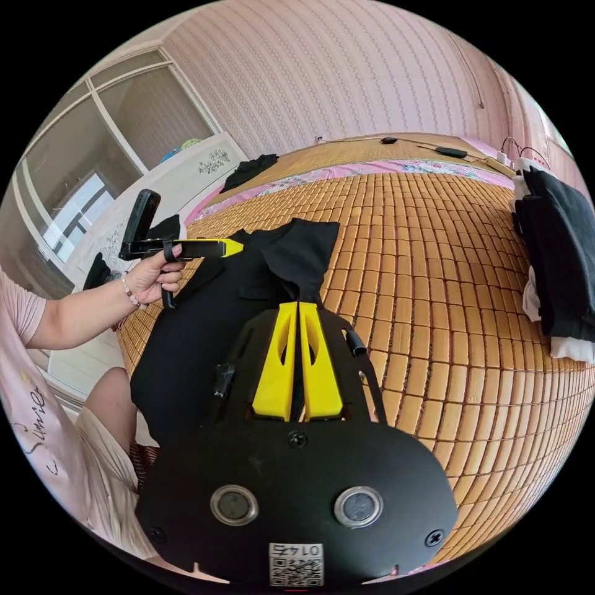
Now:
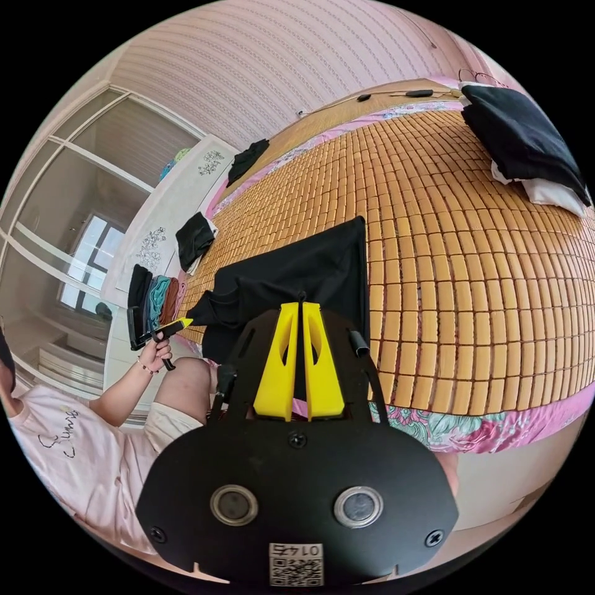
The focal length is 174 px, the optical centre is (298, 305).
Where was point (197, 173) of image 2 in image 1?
[196, 169]
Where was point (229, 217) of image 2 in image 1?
[203, 231]
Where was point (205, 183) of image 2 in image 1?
[200, 182]
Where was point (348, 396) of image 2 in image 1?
on the gripper
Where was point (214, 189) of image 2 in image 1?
[207, 191]
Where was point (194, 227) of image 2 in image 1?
[167, 230]
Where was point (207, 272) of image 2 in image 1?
hidden
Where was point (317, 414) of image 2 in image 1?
on the gripper
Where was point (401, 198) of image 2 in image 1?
[391, 310]
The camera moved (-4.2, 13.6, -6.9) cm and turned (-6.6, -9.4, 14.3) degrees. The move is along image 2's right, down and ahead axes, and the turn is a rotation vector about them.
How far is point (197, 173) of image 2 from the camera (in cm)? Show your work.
Same point in image 1: (196, 169)
Lens distortion: too large to triangulate
Estimated depth ~ 108.1 cm
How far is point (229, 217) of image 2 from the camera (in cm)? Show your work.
Same point in image 1: (203, 231)
Lens distortion: too large to triangulate
Estimated depth ~ 75.2 cm
